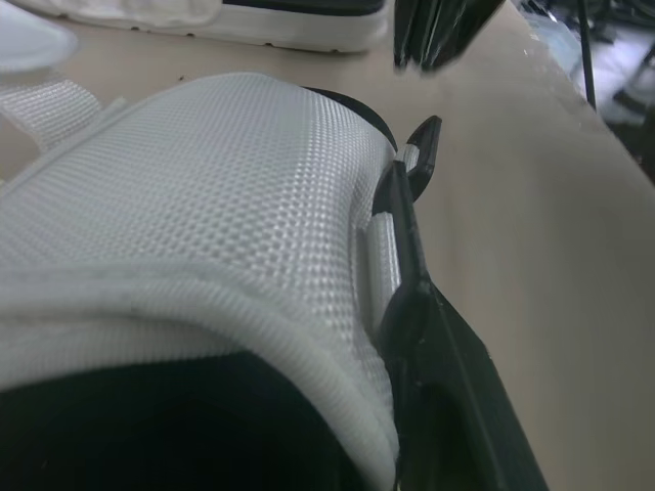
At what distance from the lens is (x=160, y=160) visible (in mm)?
73

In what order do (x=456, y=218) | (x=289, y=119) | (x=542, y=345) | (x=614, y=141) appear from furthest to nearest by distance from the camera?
(x=614, y=141)
(x=456, y=218)
(x=542, y=345)
(x=289, y=119)

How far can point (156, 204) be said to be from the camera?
6.4 cm

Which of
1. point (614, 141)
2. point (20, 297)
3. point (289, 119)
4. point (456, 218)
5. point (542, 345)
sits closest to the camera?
point (20, 297)

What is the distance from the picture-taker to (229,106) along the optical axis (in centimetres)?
8.7

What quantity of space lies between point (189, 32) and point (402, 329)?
0.273 meters

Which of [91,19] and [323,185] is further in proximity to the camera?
[91,19]

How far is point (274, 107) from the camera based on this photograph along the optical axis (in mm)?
88

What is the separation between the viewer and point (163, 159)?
0.240ft

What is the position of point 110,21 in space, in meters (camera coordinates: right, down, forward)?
(-0.142, -0.145, 0.258)

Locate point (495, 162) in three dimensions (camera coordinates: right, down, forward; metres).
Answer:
(0.086, -0.043, 0.207)

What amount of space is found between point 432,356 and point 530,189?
16.2 centimetres

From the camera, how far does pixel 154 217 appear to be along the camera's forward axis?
6.2 centimetres

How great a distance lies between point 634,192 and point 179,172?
0.759 feet

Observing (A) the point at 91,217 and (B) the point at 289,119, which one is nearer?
(A) the point at 91,217

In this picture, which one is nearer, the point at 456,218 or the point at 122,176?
the point at 122,176

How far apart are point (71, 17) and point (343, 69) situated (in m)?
0.180

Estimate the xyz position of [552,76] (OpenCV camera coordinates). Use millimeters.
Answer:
(177, -135, 317)

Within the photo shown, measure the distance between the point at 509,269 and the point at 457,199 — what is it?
4.1cm

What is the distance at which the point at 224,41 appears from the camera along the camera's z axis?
268mm

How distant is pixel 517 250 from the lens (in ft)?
0.529

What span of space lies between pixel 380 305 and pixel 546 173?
18.2 centimetres

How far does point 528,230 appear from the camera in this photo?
171mm
